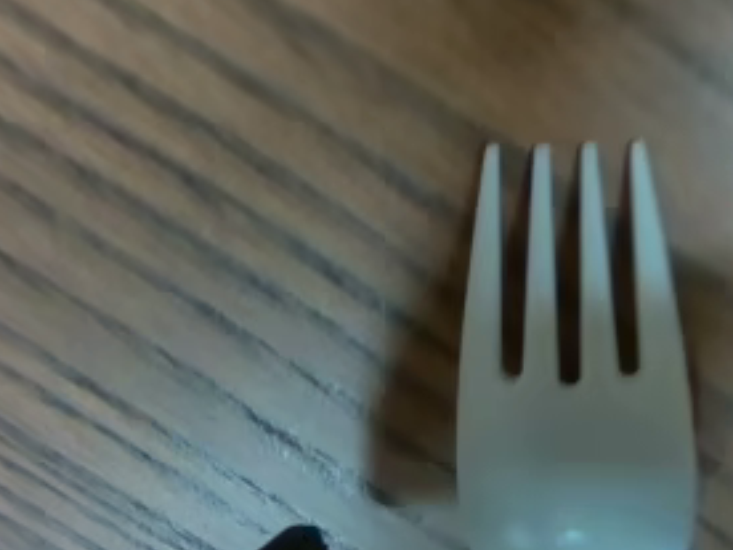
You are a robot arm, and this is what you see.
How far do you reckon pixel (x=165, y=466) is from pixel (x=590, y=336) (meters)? approx 0.058 m
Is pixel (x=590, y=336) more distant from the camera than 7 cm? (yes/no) Yes
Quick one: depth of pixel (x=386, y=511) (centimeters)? 11.2 cm, roughly.
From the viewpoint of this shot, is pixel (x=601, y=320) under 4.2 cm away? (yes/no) No
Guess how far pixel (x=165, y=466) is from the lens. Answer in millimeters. Roughly 118 mm from the viewpoint.
